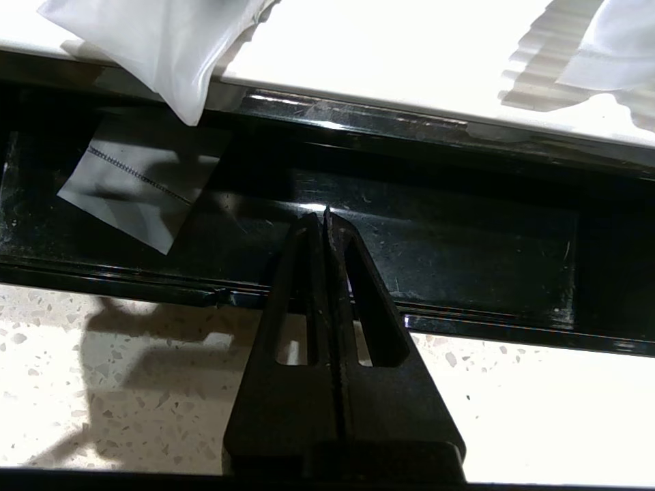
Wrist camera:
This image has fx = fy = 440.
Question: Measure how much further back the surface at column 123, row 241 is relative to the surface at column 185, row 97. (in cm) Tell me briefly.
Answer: 6.4 cm.

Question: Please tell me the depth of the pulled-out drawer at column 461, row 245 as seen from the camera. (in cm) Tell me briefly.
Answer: Estimated at 15.7 cm.

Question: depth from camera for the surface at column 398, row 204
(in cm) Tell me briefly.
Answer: Depth: 15.5 cm.

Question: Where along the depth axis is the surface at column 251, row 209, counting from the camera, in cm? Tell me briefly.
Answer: 14.8 cm from the camera.

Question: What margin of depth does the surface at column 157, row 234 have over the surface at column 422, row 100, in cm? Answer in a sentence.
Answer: The surface at column 157, row 234 is farther by 4.2 cm.

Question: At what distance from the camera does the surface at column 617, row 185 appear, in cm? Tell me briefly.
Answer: 12.0 cm from the camera.

